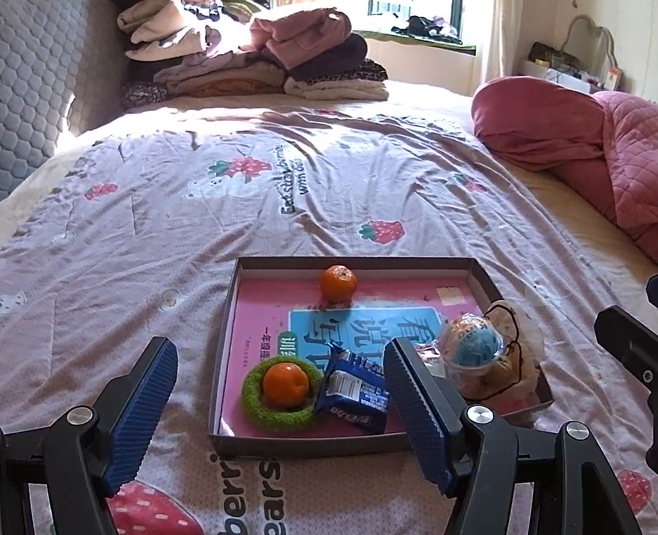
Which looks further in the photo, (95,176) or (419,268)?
(95,176)

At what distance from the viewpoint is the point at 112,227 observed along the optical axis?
18.11 inches

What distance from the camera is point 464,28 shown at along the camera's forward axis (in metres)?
2.78

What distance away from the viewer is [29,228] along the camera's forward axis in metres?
0.43

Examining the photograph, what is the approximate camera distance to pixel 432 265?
44.0 centimetres

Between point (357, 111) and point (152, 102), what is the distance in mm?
719

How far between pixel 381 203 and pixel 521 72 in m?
2.92

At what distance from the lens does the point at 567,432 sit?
6.9 cm

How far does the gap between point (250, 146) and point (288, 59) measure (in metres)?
0.56

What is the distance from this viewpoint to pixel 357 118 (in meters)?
0.87

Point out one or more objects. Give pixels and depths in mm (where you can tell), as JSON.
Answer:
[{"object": "clear capsule toy", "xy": [473, 344]}, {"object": "shallow cardboard tray", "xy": [226, 315], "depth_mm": 337}, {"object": "black cord", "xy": [520, 360]}, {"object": "blue snack packet", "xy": [354, 388], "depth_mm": 272}]

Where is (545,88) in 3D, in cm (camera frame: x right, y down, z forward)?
(58.7, -44.9, 73.2)

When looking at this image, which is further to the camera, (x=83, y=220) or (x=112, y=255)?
(x=83, y=220)

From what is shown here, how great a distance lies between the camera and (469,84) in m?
2.65

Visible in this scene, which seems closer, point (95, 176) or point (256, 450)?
point (256, 450)

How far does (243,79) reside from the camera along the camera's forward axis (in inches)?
44.32

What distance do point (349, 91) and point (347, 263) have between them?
95.1cm

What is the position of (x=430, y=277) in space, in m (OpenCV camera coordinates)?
(0.129, 0.013, 0.444)
